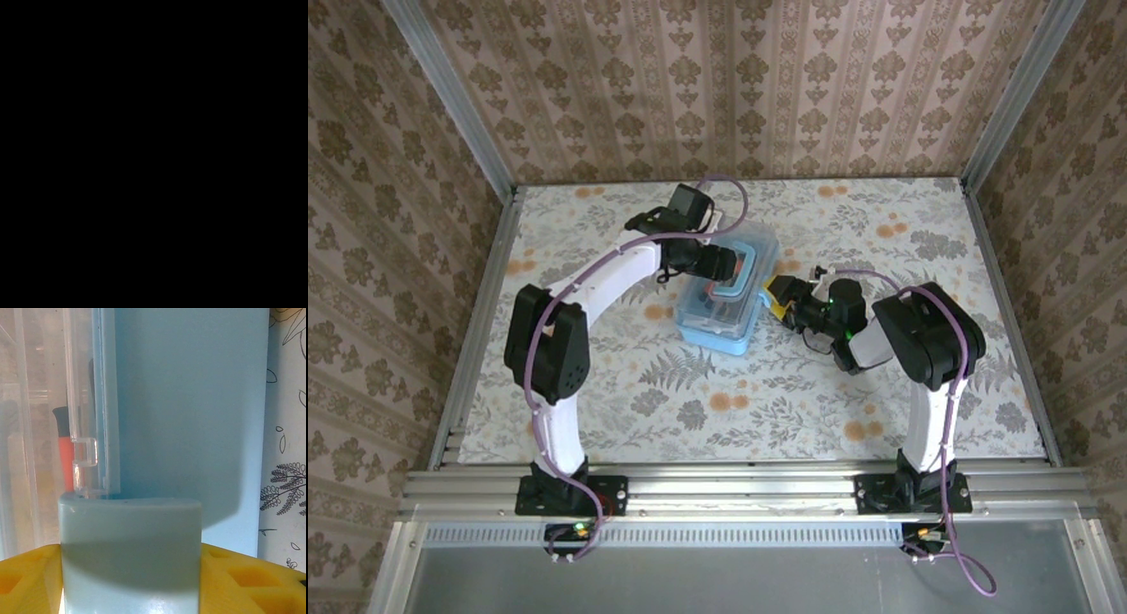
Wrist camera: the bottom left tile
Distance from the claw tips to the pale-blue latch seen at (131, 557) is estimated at 1.7 cm.
